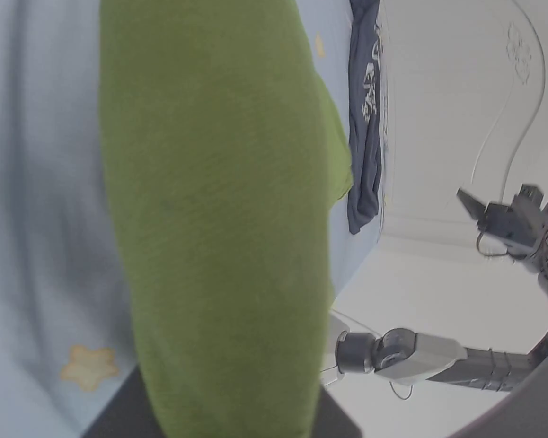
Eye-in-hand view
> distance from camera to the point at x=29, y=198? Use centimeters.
I'd say 7.3 centimeters.
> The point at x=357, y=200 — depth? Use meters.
Maybe 0.520 meters.
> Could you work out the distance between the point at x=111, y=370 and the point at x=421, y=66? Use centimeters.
Approximately 112.1 centimeters.
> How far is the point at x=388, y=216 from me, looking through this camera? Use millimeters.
It's about 932 millimeters away.
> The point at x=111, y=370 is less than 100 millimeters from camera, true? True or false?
false
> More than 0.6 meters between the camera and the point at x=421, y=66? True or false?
true
